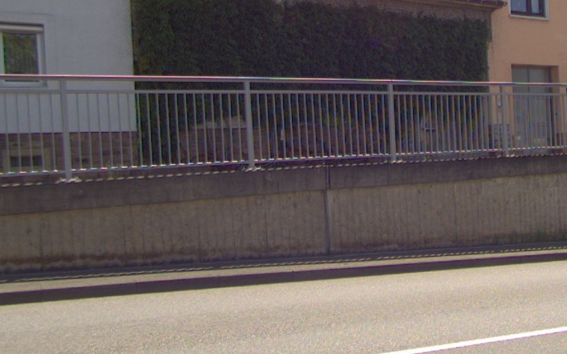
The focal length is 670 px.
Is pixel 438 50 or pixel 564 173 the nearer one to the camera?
pixel 564 173

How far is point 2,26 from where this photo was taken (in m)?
14.7

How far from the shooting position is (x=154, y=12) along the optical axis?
15.4 m

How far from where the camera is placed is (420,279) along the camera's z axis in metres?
8.48

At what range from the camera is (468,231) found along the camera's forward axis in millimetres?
11437

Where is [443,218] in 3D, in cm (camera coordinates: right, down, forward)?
(273, 68, 1124)

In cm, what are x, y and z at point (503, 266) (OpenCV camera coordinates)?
(322, 127, 957)

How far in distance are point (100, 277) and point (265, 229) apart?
2.67 meters

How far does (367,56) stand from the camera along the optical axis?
717 inches

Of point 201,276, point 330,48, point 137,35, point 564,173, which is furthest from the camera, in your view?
point 330,48

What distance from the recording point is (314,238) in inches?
405

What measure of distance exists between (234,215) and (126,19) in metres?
7.53

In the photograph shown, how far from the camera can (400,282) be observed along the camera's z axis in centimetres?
847

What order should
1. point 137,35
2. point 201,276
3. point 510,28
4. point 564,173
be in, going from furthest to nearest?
point 510,28 → point 137,35 → point 564,173 → point 201,276

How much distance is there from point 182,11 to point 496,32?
10343 mm

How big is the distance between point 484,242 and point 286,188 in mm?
3712

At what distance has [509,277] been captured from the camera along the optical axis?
877cm

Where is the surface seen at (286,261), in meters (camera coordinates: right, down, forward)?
(0.06, 1.10, 9.21)

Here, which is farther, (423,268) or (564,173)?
(564,173)

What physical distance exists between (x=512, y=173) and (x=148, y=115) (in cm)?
836

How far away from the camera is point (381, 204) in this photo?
10755mm

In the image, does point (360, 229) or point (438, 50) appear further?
point (438, 50)

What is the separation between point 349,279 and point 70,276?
338cm
